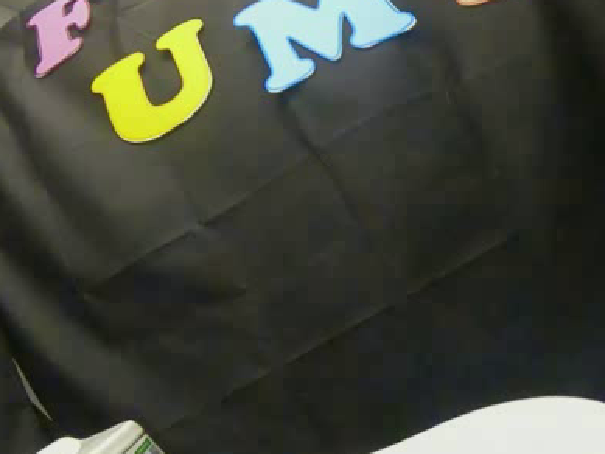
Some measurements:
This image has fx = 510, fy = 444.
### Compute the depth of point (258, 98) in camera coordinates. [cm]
112.0 centimeters

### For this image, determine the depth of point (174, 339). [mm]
1127 millimeters

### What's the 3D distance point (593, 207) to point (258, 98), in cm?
79.1 centimeters

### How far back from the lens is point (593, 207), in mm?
975 millimeters

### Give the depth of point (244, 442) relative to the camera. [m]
1.092 meters

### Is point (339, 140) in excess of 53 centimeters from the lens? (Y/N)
Y

